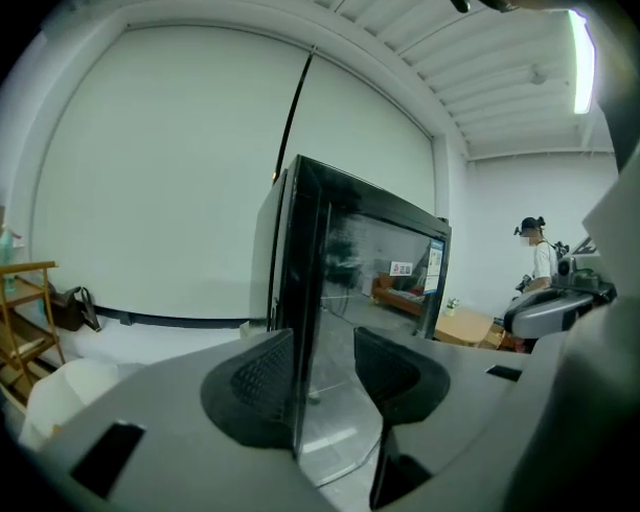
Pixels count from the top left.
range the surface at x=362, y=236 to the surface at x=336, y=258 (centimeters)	4.3
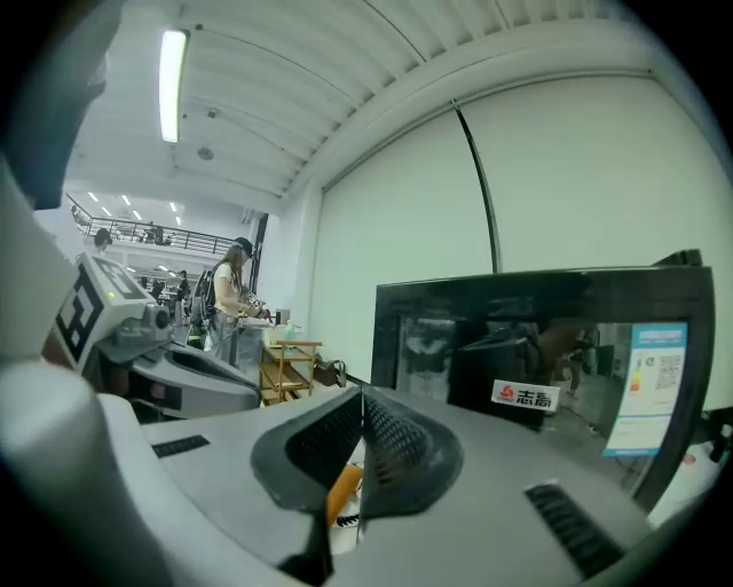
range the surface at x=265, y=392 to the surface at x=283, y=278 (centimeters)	131.2
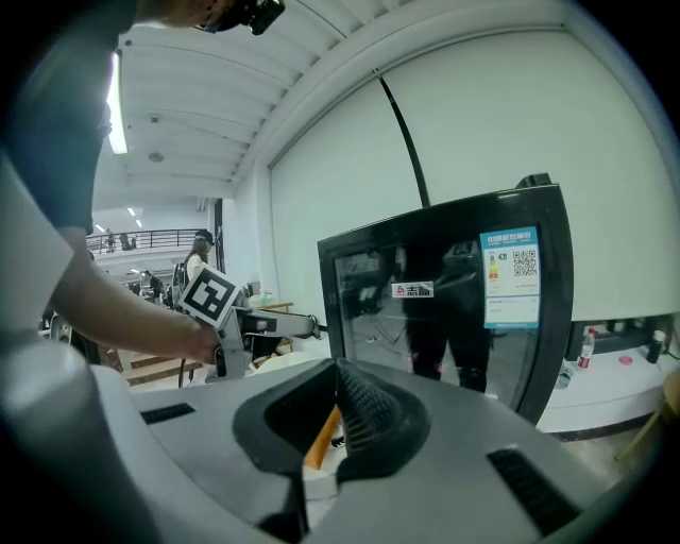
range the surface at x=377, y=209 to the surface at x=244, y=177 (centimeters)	212.3
